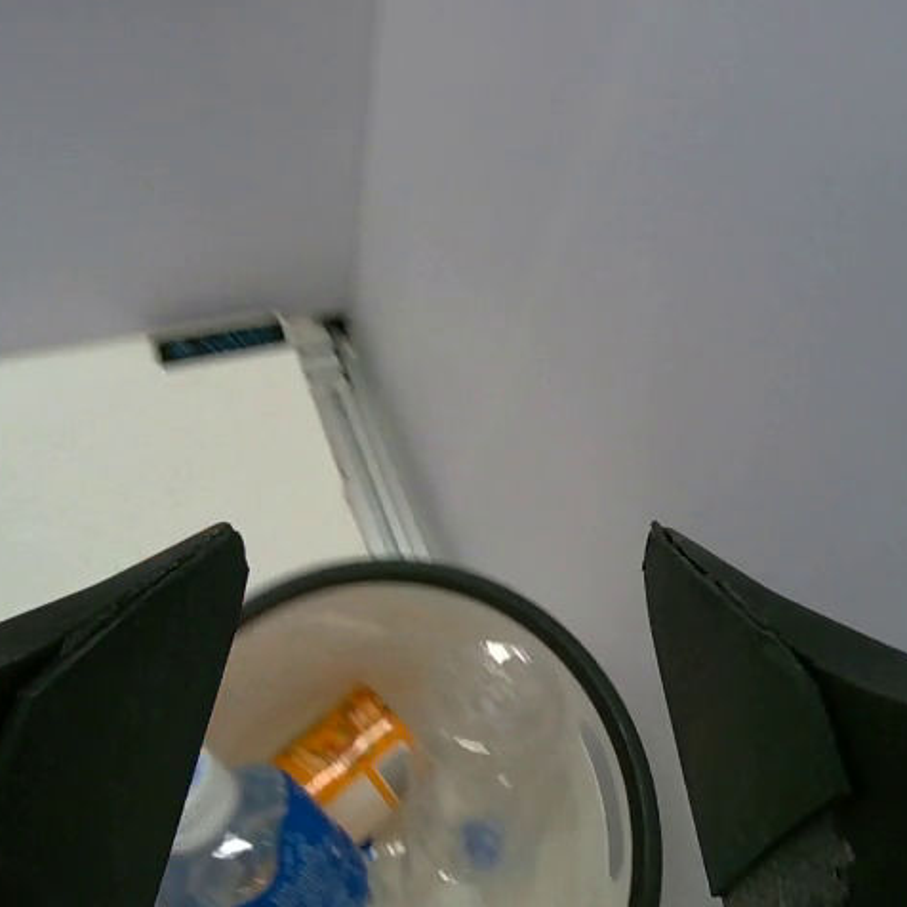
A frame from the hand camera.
Query: For the gripper to distance itself from the bin at (370, 622), does it need to move left or right?
Result: right
Query: Which vertical direction in the frame gets the bin at (370, 622) over to the bottle at (256, 845)?
Result: down
Query: Could you check whether the bottle at (256, 845) is right or left of the gripper in this image?
Result: left
Query: Moving forward 0.04m, would the gripper's fingertips stop short of the bin at (370, 622)?
Result: yes
